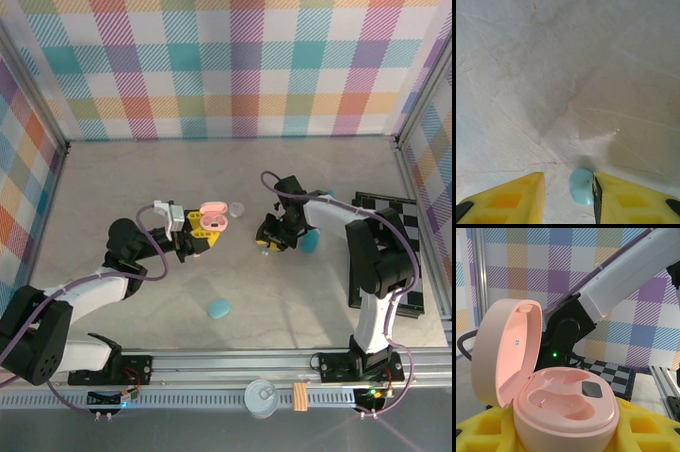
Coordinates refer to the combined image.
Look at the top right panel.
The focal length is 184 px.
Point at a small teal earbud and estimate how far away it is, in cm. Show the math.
Location: (581, 187)
Edge pixels: (581, 168), (581, 205)
Size in the image = 205 - 168 = 37 px
Physical size ≈ 2.1 cm
Distance from the camera = focal length · physical size / size in the image = 184 · 2.1 / 37 = 10.4 cm
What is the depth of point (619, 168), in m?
0.10
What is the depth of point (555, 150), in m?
0.11
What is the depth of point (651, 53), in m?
0.07
